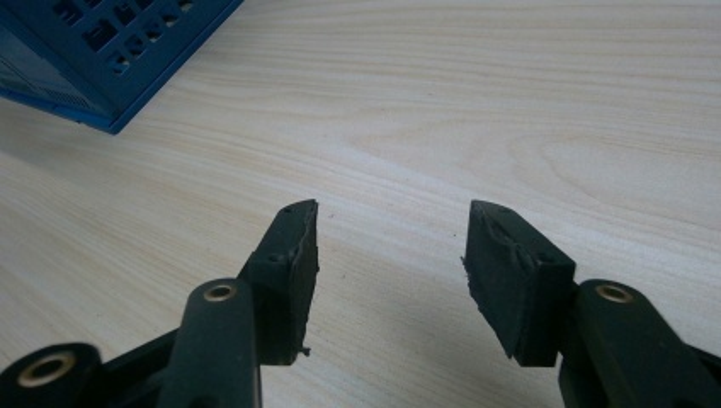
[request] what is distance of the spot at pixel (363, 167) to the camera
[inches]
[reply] Roughly 7.0 in from the viewpoint.
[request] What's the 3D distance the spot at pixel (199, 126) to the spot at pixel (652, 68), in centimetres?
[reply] It comes to 24.2 cm.
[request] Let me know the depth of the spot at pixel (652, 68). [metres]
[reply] 0.165 m from the camera.
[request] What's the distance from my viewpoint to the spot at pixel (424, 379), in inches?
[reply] Around 4.9 in.
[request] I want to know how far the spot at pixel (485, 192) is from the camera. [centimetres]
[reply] That's 15.4 cm.
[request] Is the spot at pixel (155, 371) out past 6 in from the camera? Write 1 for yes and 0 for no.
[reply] 0
